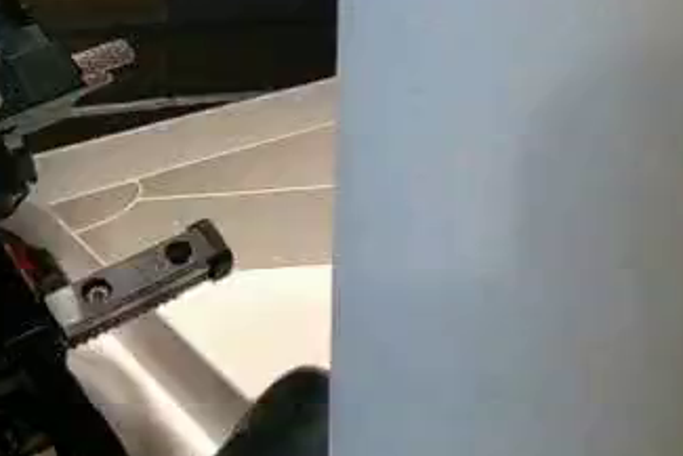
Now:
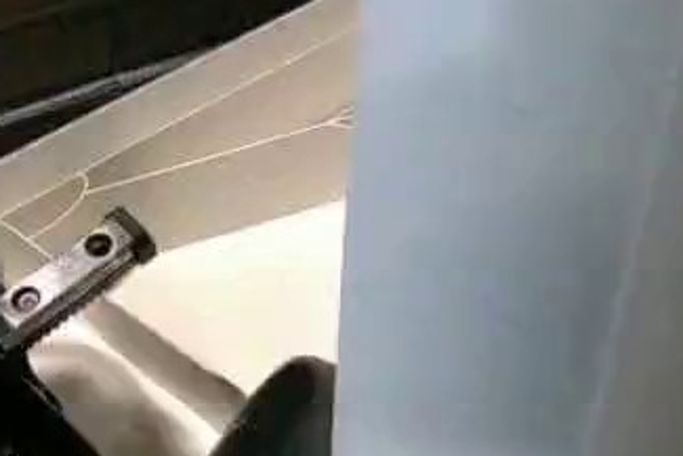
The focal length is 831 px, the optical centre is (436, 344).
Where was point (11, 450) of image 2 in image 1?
[39, 442]
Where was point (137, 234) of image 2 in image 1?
[221, 249]
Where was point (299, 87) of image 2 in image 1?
hidden
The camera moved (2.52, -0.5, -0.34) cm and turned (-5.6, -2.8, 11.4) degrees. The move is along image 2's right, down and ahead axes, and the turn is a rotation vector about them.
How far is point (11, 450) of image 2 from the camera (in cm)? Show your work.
Same point in image 1: (39, 442)
Lens distortion: small
Corrected for the turn = (39, 442) rotated by (5.6, 2.8, -11.4) degrees = (110, 430)
Shift in x = 110 − 11 = 99 px
Pixels from centre = 110 − 436 = -326 px
Depth = (focal length × move right − pixels from centre × move ahead) / shift = (831 × 2.52 − (-326) × (-0.34)) / 99 = (2094.12 − 110.84) / 99 = 1983.28 / 99 = 20.0 cm
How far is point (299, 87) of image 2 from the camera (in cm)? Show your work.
Same point in image 1: hidden, so can't triangulate
Estimated depth ≈ 38.3 cm
